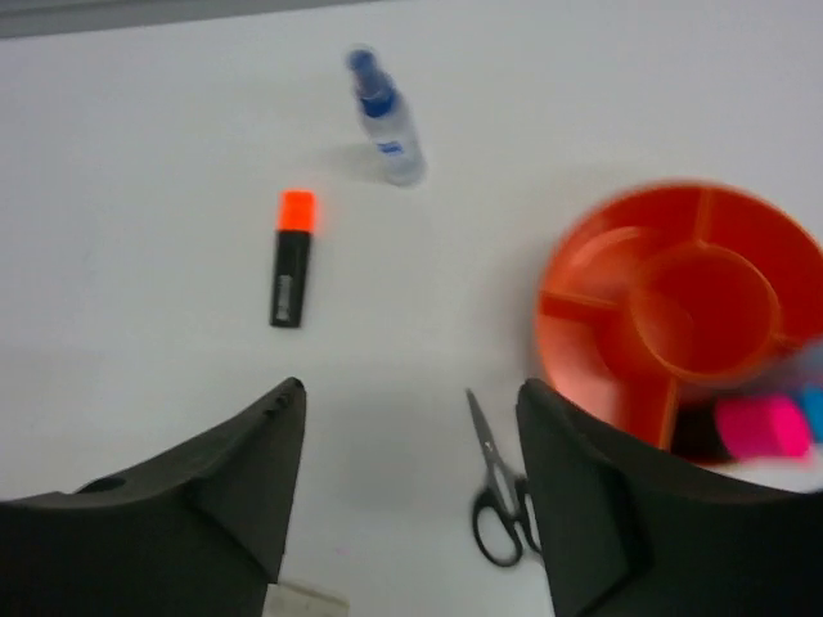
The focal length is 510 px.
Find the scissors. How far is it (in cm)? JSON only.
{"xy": [504, 482], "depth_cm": 33.7}
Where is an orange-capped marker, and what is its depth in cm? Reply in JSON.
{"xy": [296, 221], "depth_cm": 38.0}
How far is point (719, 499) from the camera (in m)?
0.060
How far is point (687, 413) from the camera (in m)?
0.254
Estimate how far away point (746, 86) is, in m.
0.361
